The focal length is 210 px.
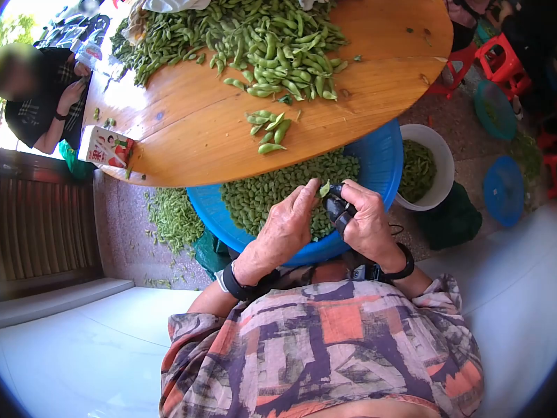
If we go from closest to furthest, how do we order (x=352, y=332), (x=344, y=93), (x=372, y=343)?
(x=372, y=343)
(x=352, y=332)
(x=344, y=93)

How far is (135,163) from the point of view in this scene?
1.122ft

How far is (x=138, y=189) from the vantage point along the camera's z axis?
121.6cm

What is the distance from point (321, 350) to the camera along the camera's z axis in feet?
0.68

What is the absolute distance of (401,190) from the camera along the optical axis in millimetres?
814

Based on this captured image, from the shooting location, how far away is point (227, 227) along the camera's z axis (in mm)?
404

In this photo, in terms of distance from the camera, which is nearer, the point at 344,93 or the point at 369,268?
the point at 344,93

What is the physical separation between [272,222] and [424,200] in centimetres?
77.1

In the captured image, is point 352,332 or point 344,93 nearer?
point 352,332

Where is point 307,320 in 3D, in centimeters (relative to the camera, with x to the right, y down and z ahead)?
(3.8, 14.6, 25.0)

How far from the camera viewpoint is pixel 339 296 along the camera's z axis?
271 millimetres

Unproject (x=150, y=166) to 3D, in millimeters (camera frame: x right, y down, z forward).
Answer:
(-235, -75, 336)

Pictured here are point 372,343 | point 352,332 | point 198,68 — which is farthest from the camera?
point 198,68

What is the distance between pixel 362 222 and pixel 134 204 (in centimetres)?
146.9

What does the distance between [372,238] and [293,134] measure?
0.18 m

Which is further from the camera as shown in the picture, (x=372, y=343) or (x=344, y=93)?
(x=344, y=93)

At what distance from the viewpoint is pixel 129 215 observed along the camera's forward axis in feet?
4.07

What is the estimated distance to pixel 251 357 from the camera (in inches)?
8.26

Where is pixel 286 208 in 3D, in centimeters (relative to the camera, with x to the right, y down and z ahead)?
(1.0, -0.1, 27.9)

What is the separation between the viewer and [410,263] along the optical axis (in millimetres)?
272

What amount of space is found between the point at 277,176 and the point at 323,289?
0.799ft

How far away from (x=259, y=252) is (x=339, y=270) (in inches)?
5.50

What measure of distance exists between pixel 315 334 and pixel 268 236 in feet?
0.48
